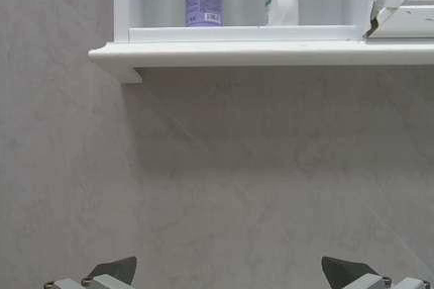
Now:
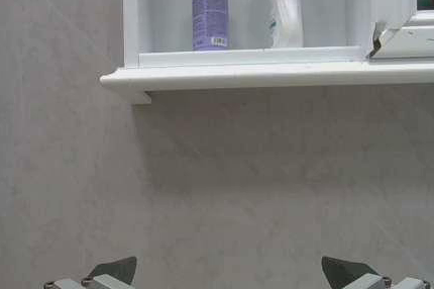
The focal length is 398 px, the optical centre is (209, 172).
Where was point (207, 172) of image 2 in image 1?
[198, 154]
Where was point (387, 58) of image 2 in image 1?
[384, 37]
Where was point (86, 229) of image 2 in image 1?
[73, 211]
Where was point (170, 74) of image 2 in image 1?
[161, 49]
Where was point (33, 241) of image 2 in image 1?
[18, 222]
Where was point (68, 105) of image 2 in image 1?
[55, 83]
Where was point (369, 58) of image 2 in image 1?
[366, 37]
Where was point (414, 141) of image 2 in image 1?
[408, 126]
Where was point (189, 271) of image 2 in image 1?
[178, 255]
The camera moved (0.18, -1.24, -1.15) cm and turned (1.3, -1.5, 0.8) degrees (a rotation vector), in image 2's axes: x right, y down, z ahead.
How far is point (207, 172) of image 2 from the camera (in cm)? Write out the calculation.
In image 1: (198, 154)
Lens distortion: small
Without the rotation = (198, 154) rotated by (-1.3, 1.5, -0.8) degrees = (208, 163)
Shift in y = 163 - 172 = -9 px, too small to triangulate
Depth: about 55.5 cm
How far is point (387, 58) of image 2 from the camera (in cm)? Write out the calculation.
In image 1: (384, 37)
Lens distortion: small
Without the rotation = (384, 37) rotated by (-1.3, 1.5, -0.8) degrees = (393, 43)
Shift in y = 43 - 58 = -15 px
Pixels from centre = 43 - 172 = -129 px
Depth = (focal length * move down - pixels from centre * move ahead) / shift = (398 * (-1.24) - (-129) * (-1.15)) / (-15) = (-493.52 - 148.35) / (-15) = -641.87 / (-15) = 42.8 cm
